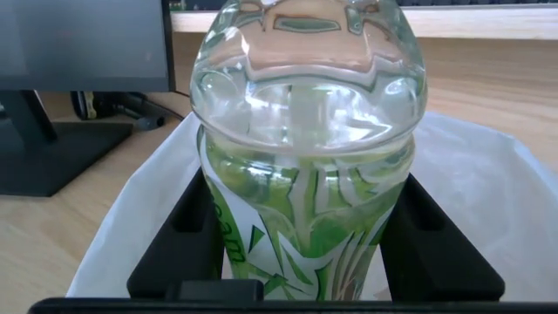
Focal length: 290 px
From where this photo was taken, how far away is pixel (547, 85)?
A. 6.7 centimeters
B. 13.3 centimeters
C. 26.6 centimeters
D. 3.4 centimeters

C.

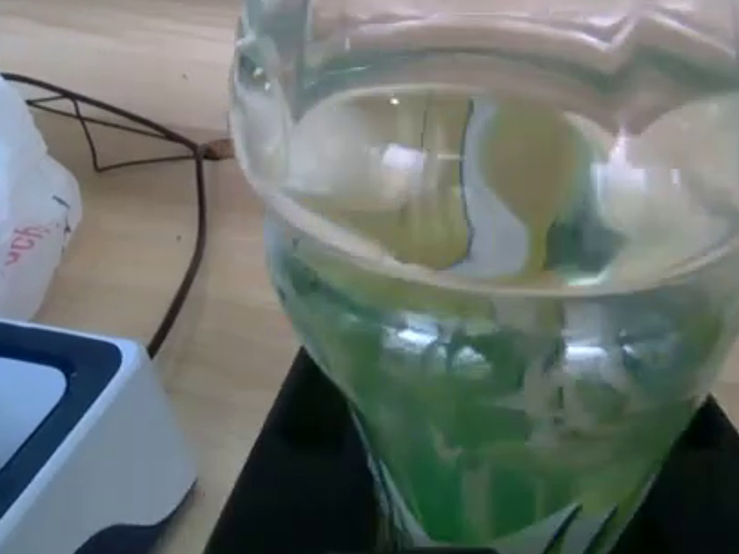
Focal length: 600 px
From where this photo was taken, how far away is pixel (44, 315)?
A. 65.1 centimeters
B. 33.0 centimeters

B.

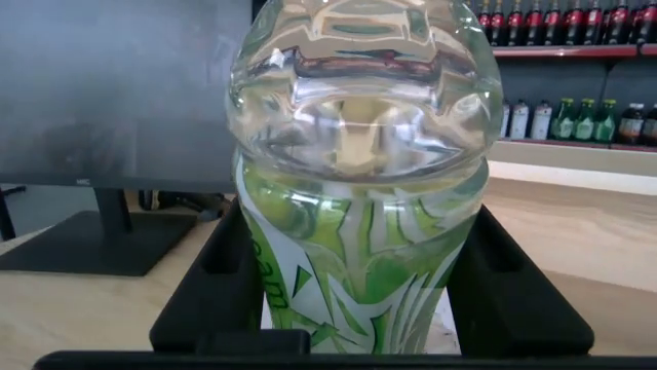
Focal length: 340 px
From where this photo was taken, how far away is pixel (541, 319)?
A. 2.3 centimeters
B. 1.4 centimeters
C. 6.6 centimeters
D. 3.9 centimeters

C.

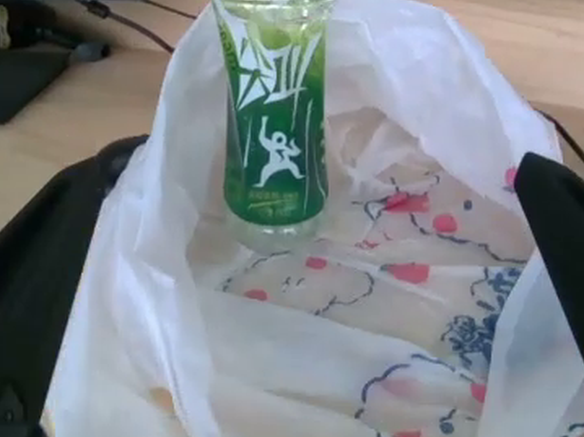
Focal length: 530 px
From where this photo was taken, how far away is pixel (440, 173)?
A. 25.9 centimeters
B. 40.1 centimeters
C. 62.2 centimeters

B.

